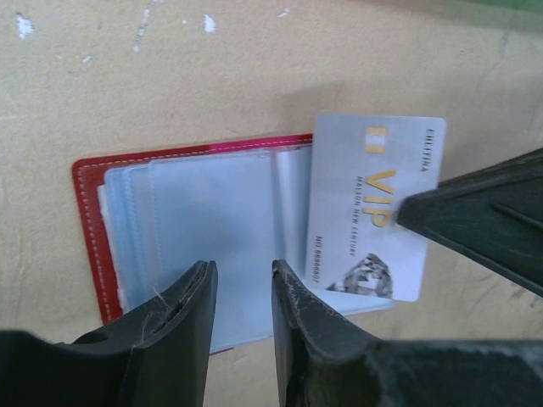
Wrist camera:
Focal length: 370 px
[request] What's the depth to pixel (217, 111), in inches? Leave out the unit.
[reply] 6.6
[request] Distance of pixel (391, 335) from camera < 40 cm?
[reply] yes
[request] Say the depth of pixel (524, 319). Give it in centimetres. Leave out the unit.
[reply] 29.0
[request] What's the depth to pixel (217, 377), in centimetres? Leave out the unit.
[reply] 19.1
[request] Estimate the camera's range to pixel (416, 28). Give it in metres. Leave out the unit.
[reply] 0.203
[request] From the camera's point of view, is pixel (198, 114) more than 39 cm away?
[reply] no
